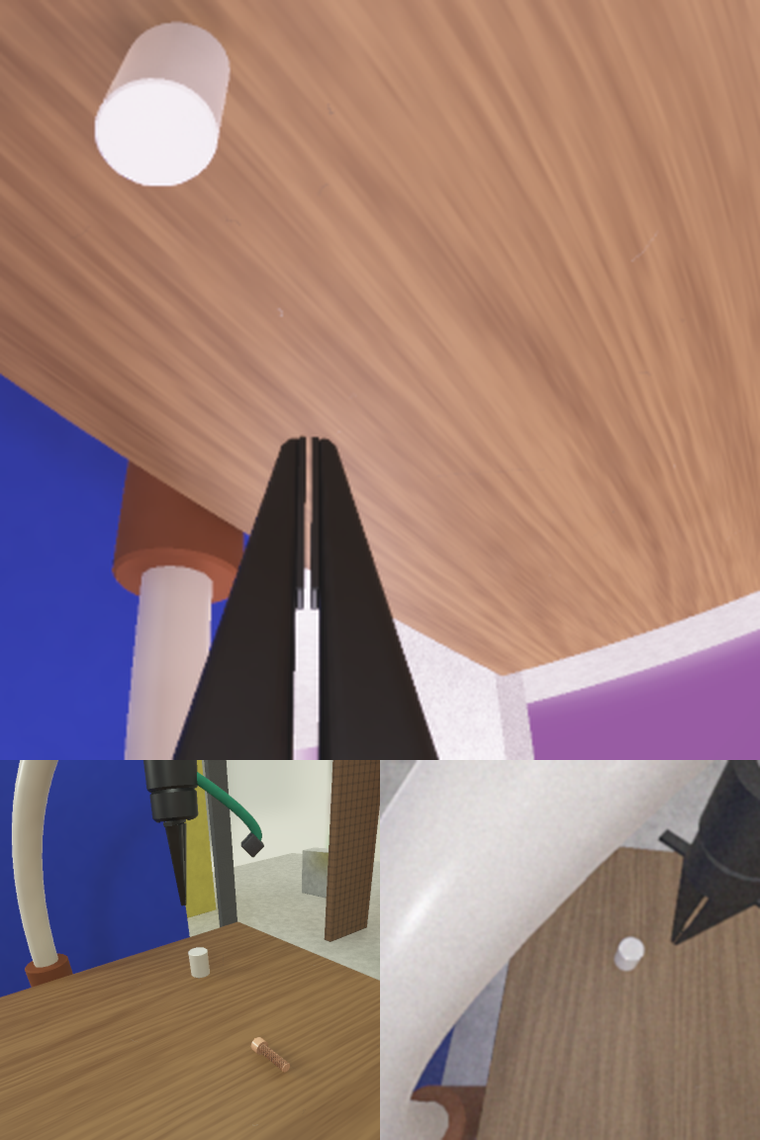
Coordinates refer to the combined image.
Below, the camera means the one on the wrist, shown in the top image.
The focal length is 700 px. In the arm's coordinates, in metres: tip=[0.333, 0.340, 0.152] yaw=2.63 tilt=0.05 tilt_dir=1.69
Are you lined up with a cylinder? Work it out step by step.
Cylinder: pixel (166, 107)
Spot straight below the gripper: (301, 81)
Error right in the picture ≈ -0.037 m
Error up in the picture ≈ 0.015 m (measured in the arm's xy plane; from this camera angle, the point appears below the landing spot)
Picture right, in the arm's axes = (cos(yaw), sin(yaw)) = (cos(2.63), sin(2.63)) = (-0.872, 0.490)
Picture up, in the arm's axes = (-sin(yaw), cos(yaw)) = (-0.490, -0.872)
Move = error right × picture right + error up × picture up = -0.037 × (-0.872, 0.490) + 0.015 × (-0.490, -0.872) = (0.025, -0.031) m
Target = tip + move = (0.333, 0.340) + (0.025, -0.031) = (0.358, 0.309) m
Distance to move = √(0.025² + (-0.031)²) = 0.040 m
Lined up (within 0.02 m)? 0.040 ≥ 0.02, so no
